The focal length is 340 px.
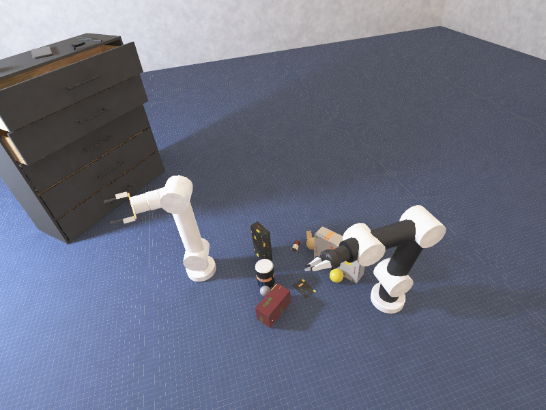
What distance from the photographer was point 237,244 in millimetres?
1603

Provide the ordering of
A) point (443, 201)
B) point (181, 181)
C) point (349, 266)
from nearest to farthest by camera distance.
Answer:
point (181, 181), point (349, 266), point (443, 201)

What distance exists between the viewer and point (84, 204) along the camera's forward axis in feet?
5.534

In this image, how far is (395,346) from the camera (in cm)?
117.7

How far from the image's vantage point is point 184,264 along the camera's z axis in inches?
54.52

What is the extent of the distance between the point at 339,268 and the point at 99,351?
97.0 centimetres

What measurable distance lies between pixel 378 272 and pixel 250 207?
31.39 inches

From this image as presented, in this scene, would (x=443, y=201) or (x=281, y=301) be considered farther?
(x=443, y=201)

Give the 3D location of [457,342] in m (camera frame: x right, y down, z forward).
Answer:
(0.644, 0.477, 1.175)

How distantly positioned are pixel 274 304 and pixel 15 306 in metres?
1.099

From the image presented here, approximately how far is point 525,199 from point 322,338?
131.0cm

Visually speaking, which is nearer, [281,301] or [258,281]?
[281,301]

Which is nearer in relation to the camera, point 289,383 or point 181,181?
point 289,383

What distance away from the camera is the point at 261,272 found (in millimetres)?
1329

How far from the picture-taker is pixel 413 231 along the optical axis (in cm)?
106.0

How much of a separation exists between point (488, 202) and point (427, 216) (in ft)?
2.908

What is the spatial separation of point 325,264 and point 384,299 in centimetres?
41.5

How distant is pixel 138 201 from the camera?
4.150ft

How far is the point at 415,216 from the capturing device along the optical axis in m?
1.073

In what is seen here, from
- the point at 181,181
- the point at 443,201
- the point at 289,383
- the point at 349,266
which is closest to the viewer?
the point at 289,383

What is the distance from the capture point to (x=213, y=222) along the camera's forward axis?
1.731m

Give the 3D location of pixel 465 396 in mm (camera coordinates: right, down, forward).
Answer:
(597, 593, 1043)

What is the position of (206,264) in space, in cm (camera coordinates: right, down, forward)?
(-27.5, 24.6, 139.1)
